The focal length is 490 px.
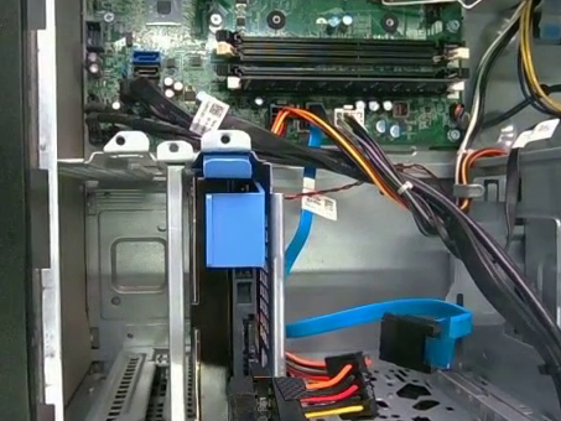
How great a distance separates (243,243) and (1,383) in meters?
0.090

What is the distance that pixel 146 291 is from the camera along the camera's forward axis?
31.7 cm

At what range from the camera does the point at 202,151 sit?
170 mm

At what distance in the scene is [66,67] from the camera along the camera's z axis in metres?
0.250

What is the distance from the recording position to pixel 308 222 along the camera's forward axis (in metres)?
0.272

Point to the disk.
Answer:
[239,232]

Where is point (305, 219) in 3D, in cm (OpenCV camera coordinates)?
(1.3, 0.5, 27.2)

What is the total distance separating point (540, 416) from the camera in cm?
27.2

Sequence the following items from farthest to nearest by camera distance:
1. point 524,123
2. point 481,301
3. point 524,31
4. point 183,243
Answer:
point 524,123, point 524,31, point 481,301, point 183,243

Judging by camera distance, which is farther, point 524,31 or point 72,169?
point 524,31

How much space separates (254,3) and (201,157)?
0.601 ft

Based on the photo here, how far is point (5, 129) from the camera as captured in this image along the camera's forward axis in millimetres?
143

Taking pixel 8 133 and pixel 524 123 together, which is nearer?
pixel 8 133

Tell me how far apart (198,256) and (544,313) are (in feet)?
0.534

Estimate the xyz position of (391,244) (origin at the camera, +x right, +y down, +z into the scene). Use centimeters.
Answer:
(7.7, 2.4, 35.3)

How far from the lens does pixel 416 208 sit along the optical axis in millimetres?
272

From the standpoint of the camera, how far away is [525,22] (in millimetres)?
327

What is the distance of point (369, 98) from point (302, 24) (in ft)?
0.212

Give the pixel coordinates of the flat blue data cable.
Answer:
(364, 313)
